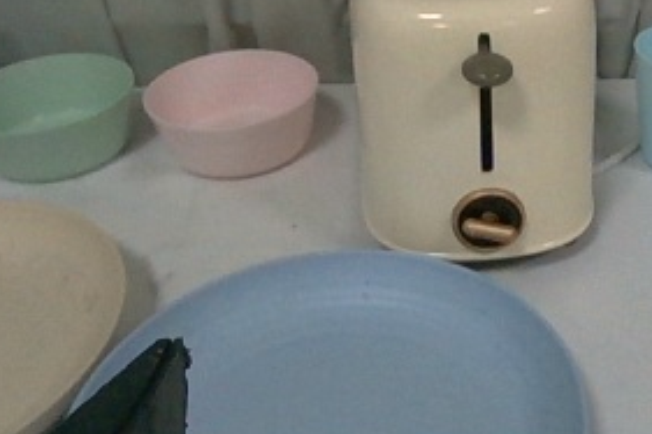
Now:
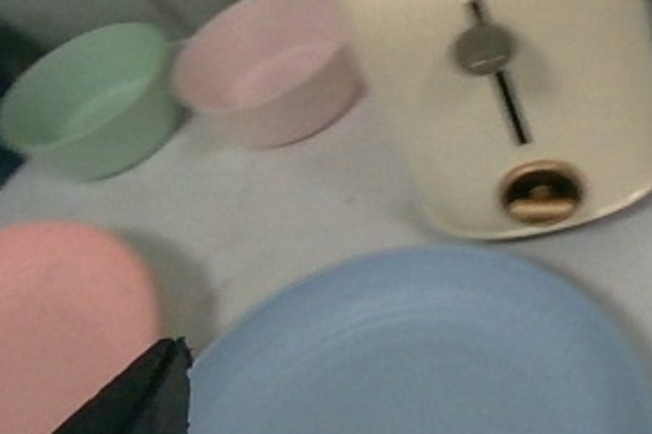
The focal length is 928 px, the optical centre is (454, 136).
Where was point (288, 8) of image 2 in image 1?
[259, 68]
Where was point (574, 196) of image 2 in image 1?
[515, 225]
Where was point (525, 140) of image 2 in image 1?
[489, 167]
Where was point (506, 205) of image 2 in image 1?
[459, 224]
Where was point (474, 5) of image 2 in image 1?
[482, 37]
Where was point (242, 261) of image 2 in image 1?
[187, 261]
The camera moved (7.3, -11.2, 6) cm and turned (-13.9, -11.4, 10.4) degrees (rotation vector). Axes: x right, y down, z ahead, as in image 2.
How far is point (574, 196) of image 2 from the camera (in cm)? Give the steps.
Match in image 1: (515, 225)
Lens distortion: small
Corrected for the turn = (515, 225) rotated by (13.9, 11.4, -10.4) degrees = (702, -32)
Parallax in y = -32 - 196 = -228 px
Pixels from centre = -32 - 136 = -168 px
Depth = (focal length * move down - pixels from centre * move ahead) / parallax = (928 * (-11.2) - (-168) * 6) / (-228) = (-10393.6 - (-1008)) / (-228) = -9385.6 / (-228) = 41.2 cm
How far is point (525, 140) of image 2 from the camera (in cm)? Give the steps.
Match in image 1: (489, 167)
Lens distortion: small
Corrected for the turn = (489, 167) rotated by (13.9, 11.4, -10.4) degrees = (665, -88)
Parallax in y = -88 - 140 = -228 px
Pixels from centre = -88 - 136 = -224 px
Depth = (focal length * move down - pixels from centre * move ahead) / parallax = (928 * (-11.2) - (-224) * 6) / (-228) = (-10393.6 - (-1344)) / (-228) = -9049.6 / (-228) = 39.7 cm
